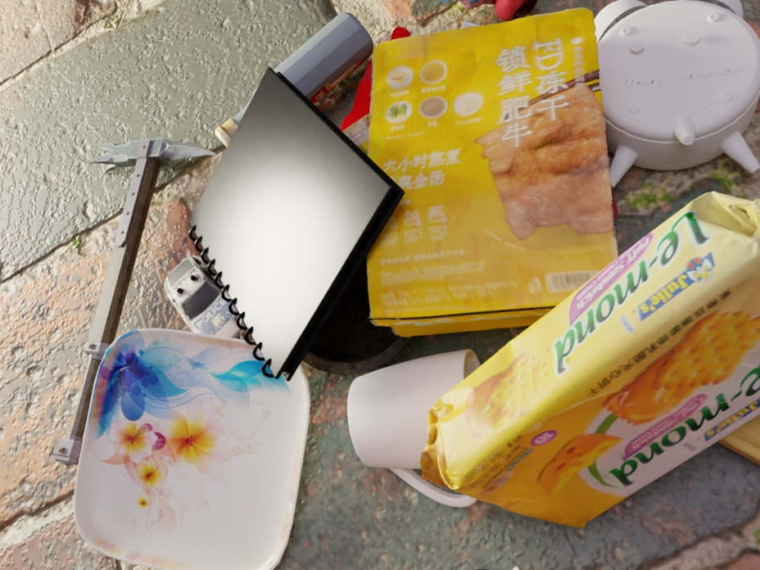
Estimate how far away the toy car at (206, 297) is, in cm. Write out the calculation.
Edges: (185, 257), (236, 337)
True size ≈ 8.2 cm
Apparent size = √((236 - 185)² + (337 - 257)²) = 95 px
Focal length ≈ 750 px
Distance from the camera = focal length × true size / apparent size = 750 × 8.2 / 95 = 64.7 cm
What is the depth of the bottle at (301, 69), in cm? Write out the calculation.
Edges: (225, 146), (364, 28)
True size ≈ 16.9 cm
Apparent size = √((364 - 225)² + (146 - 28)²) = 182 px
Distance from the camera = focal length × true size / apparent size = 750 × 16.9 / 182 = 69.6 cm
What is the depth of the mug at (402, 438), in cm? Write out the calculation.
Edges: (456, 350), (456, 507)
True size ≈ 11.4 cm
Apparent size = 507 - 350 = 157 px
Distance from the camera = focal length × true size / apparent size = 750 × 11.4 / 157 = 54.5 cm
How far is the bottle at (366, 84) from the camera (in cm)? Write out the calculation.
Edges: (400, 26), (346, 128)
True size ≈ 10.6 cm
Apparent size = √((400 - 346)² + (128 - 26)²) = 115 px
Distance from the camera = focal length × true size / apparent size = 750 × 10.6 / 115 = 69.1 cm
